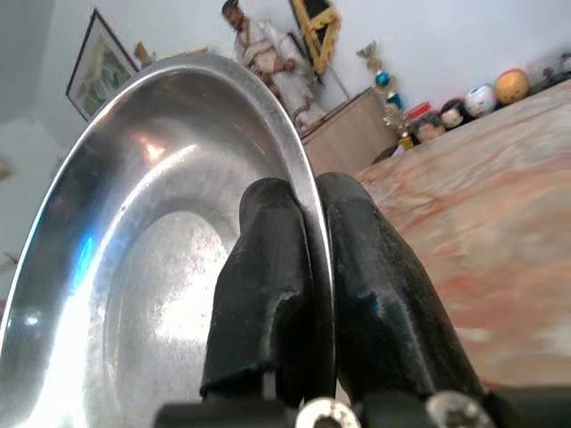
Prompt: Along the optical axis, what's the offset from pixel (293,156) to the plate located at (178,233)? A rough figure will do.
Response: 3 in

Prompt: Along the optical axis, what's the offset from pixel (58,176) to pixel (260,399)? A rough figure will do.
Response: -5 in

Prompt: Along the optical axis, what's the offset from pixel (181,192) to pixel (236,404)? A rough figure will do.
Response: -4 in

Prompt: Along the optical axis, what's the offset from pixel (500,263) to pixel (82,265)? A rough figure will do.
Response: -6 in

